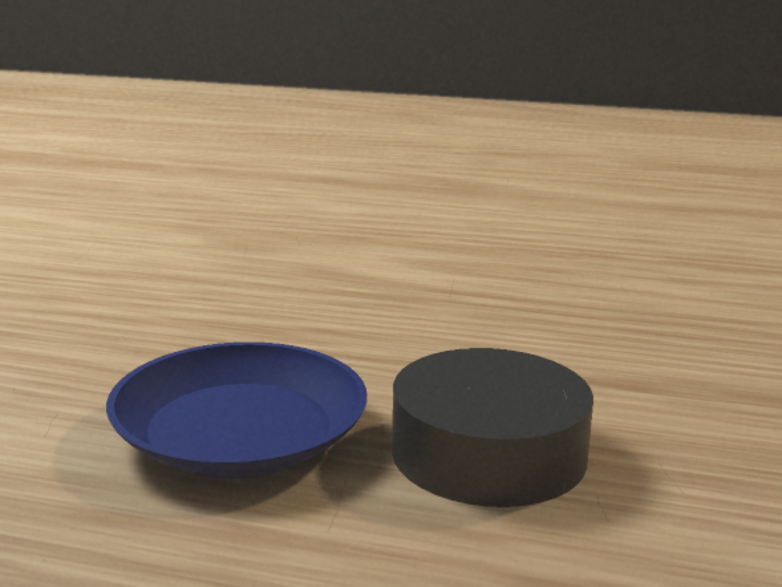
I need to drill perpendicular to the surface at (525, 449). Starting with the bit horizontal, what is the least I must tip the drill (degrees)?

0°

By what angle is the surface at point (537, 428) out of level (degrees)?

0°

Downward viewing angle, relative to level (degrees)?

22°

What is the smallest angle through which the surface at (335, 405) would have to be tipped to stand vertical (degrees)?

49°

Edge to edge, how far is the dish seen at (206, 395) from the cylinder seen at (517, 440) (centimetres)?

0.8 centimetres

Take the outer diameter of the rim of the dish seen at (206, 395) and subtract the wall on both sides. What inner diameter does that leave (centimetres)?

7.7 centimetres

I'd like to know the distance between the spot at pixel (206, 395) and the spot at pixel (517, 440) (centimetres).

11.5 centimetres

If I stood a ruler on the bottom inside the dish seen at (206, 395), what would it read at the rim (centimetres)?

1.0 centimetres

